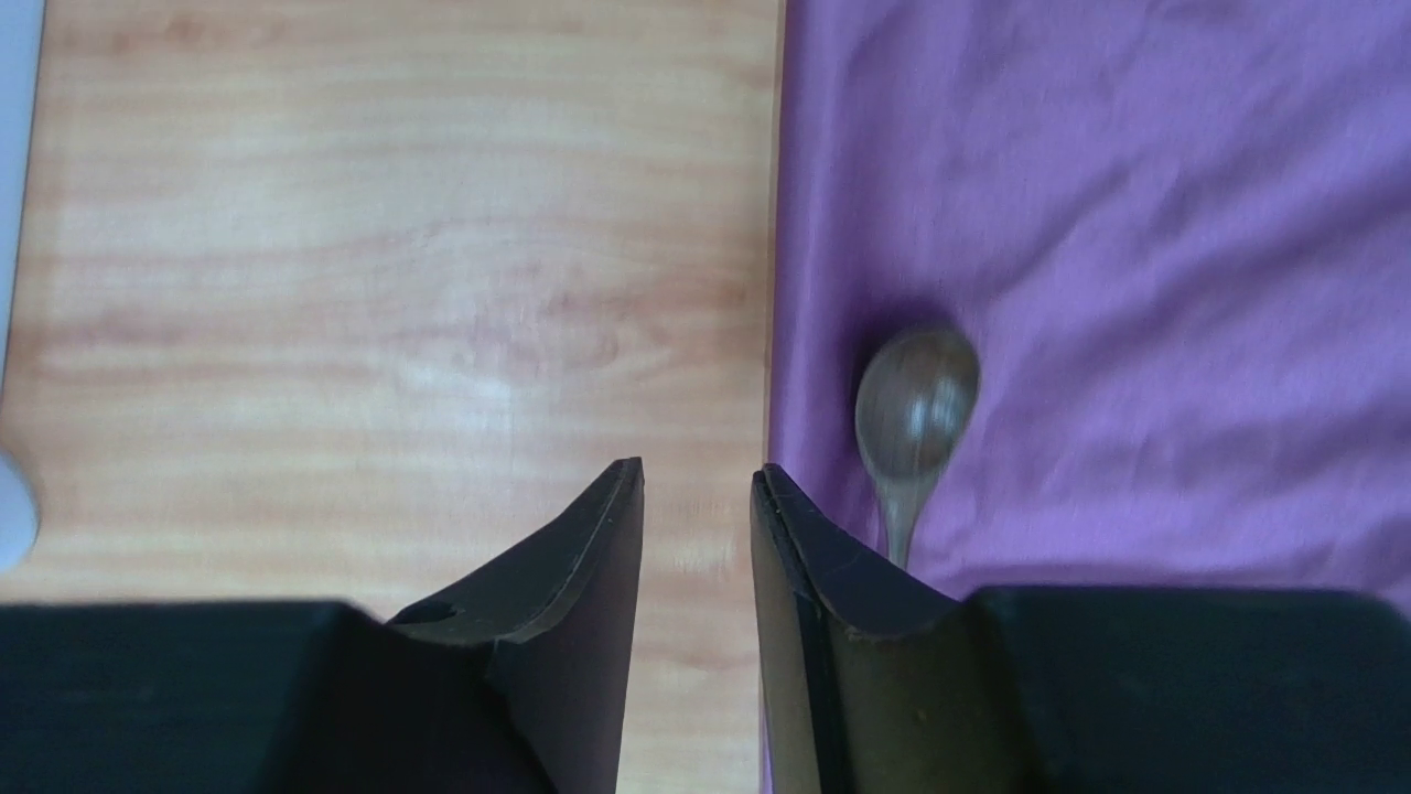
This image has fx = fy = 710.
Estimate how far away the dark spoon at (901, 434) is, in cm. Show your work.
Actual size ≈ 3.0 cm
Edge pixels: (855, 415), (952, 457)
Size in the image = √((952 - 855)² + (457 - 415)²) = 106 px
Depth = focal length · actual size / size in the image = 710 · 3.0 / 106 = 20.1 cm
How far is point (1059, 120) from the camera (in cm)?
17.1
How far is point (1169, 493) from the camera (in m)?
0.209
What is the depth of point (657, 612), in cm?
23.3
